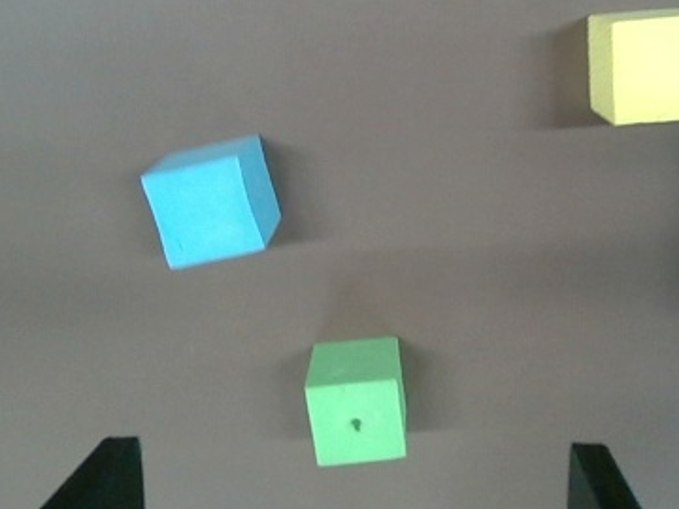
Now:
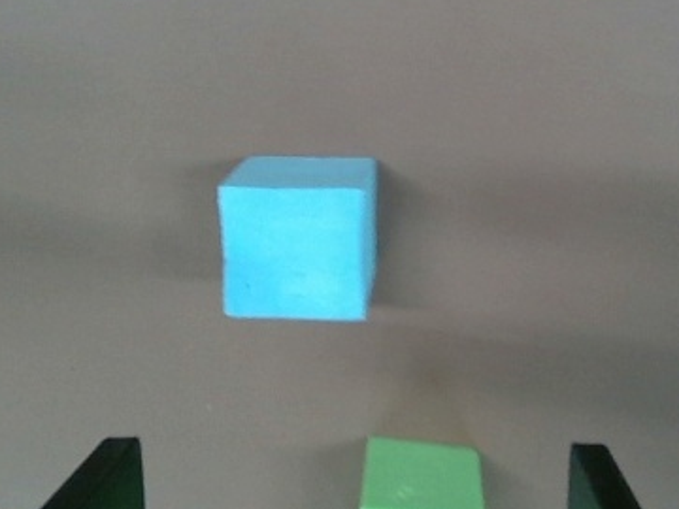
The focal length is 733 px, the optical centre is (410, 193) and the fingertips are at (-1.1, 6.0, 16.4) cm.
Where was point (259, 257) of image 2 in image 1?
[181, 221]
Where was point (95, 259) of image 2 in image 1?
[78, 256]
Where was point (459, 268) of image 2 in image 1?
[342, 200]
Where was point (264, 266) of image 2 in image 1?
[186, 226]
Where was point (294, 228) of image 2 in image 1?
[200, 194]
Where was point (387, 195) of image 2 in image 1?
[274, 158]
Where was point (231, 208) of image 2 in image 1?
[152, 191]
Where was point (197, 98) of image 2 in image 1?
[121, 122]
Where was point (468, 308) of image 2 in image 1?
[357, 228]
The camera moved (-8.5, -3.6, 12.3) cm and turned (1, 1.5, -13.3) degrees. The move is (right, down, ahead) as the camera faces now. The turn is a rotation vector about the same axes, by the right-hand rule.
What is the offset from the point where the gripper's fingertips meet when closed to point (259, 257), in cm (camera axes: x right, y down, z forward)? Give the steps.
Match in image 1: (181, 221)
Lens distortion: small
With the camera's turn undone = (181, 221) rotated by (-1, -1.5, 13.3) degrees = (158, 178)
Parallax in x = 158 − 259 = -101 px
Pixels from centre = 158 − 410 = -252 px
Depth = (focal length × move right − pixels from centre × move ahead) ÷ parallax = (733 × (-8.5) − (-252) × 12.3) ÷ (-101) = (-6230.5 − (-3099.6)) ÷ (-101) = -3130.9 ÷ (-101) = 31.0 cm
Right of the camera = (x − centre x) × depth ÷ focal length = (259 − 410) × 31.0 ÷ 733 = -6.4 cm
Down from the camera = (y − centre y) × depth ÷ focal length = (257 − 193) × 31.0 ÷ 733 = 2.7 cm
Offset = (right, down, depth) − fingertips = (-6.4, 2.7, 31.0) − (-1.1, 6.0, 16.4) = (-5.3, -3.3, 14.6) cm
If I closed now, would that point be between the fingertips? no
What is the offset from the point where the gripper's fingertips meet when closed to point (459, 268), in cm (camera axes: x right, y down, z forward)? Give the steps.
Match in image 1: (342, 200)
Lens distortion: small
With the camera's turn undone = (342, 200) rotated by (-1, -1.5, 13.3) degrees = (321, 195)
Parallax in x = 321 − 459 = -138 px
Pixels from centre = 321 − 410 = -89 px
Depth = (focal length × move right − pixels from centre × move ahead) ÷ parallax = (733 × (-8.5) − (-89) × 12.3) ÷ (-138) = (-6230.5 − (-1094.7)) ÷ (-138) = -5135.8 ÷ (-138) = 37.2 cm
Right of the camera = (x − centre x) × depth ÷ focal length = (459 − 410) × 37.2 ÷ 733 = 2.5 cm
Down from the camera = (y − centre y) × depth ÷ focal length = (268 − 193) × 37.2 ÷ 733 = 3.8 cm
Offset = (right, down, depth) − fingertips = (2.5, 3.8, 37.2) − (-1.1, 6.0, 16.4) = (3.6, -2.2, 20.8) cm
If I closed now, would that point be between the fingertips? no
